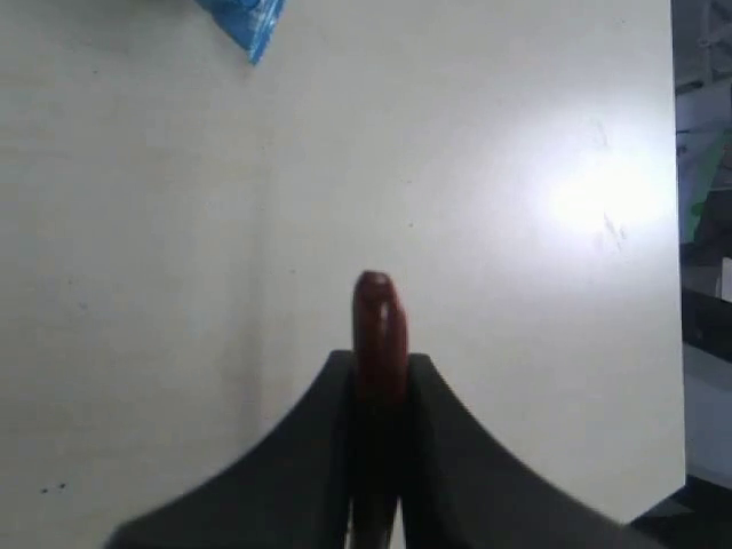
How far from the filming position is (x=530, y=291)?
33.3cm

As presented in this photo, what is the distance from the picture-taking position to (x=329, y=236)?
23.7 cm

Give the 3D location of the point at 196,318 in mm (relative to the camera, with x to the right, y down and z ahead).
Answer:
(-58, 23, 195)

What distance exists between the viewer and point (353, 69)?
9.95 inches

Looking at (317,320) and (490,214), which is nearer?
(317,320)

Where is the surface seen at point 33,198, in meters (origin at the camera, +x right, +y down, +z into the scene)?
(-0.097, -0.016, 0.166)

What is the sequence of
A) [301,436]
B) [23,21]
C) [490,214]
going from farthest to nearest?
[490,214], [23,21], [301,436]

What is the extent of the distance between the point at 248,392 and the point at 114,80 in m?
0.116

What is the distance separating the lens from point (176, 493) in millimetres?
187

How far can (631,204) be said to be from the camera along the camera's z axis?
42.7 centimetres

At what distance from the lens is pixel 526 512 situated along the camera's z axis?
0.203ft

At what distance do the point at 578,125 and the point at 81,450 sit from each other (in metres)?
0.343

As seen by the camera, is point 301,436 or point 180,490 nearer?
point 301,436

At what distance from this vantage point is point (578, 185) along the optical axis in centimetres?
37.7

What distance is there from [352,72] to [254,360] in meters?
0.133

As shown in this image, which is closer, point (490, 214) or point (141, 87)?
point (141, 87)

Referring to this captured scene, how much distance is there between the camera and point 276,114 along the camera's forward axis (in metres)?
0.223

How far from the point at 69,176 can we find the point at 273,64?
90 mm

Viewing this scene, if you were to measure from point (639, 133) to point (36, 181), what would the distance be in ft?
1.379

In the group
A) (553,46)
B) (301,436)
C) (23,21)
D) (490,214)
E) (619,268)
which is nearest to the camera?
(301,436)

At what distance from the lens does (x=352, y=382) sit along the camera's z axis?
101mm

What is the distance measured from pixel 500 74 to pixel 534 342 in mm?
158

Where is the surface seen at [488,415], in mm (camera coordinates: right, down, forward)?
(66, 87, 301)
